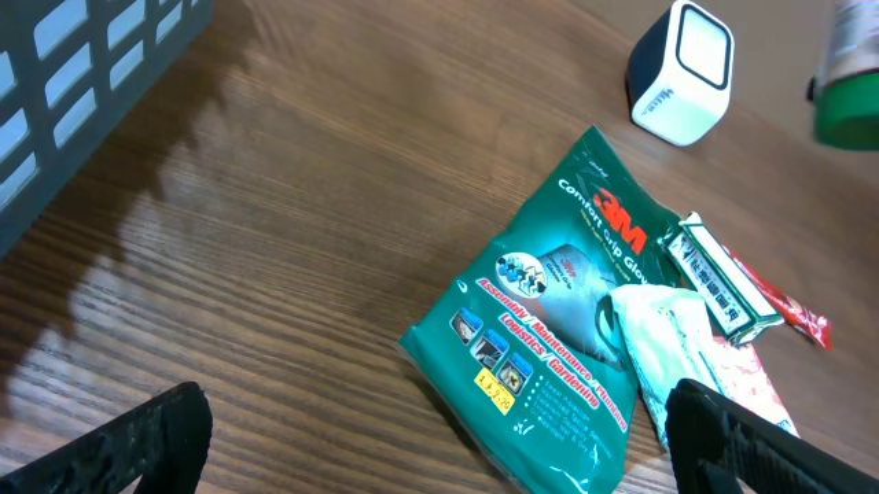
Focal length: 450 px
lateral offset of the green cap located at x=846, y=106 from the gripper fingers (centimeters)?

24.1 right

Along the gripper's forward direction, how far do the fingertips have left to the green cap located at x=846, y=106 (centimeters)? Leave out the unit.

20.2

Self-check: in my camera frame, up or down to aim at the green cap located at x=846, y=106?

up

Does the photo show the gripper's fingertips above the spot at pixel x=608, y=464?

yes

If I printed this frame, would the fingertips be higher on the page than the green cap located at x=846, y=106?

no

